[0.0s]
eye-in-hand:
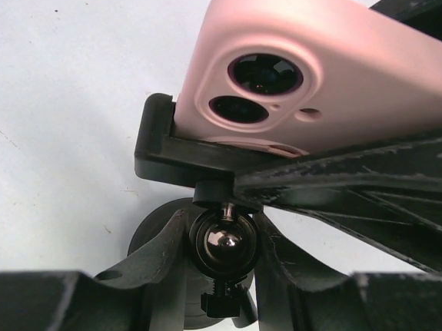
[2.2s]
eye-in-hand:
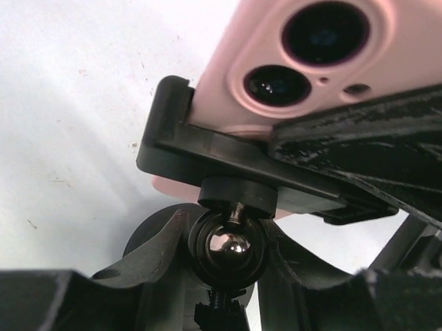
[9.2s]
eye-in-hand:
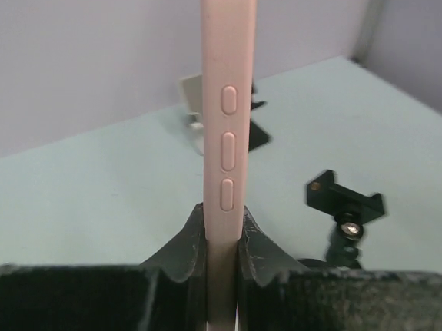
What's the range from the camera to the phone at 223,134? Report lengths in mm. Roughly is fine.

The distance between the lens and the phone at 223,134 is 85 mm.

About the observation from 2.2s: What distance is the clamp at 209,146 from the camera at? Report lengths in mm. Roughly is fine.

The depth at the clamp at 209,146 is 90 mm.

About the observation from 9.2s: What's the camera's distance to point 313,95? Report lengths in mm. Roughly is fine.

Relative to the camera, point 313,95 sits at a depth of 747 mm.

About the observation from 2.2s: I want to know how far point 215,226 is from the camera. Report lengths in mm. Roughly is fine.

The range from the camera to point 215,226 is 100 mm.

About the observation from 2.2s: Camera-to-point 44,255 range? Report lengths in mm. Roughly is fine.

The distance between the camera and point 44,255 comes out to 233 mm.

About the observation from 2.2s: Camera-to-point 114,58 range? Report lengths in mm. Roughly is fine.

Relative to the camera, point 114,58 sits at a depth of 301 mm.

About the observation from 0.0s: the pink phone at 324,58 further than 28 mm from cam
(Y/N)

Y.

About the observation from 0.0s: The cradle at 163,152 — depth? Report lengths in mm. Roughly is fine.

The photo places the cradle at 163,152 at a depth of 104 mm.

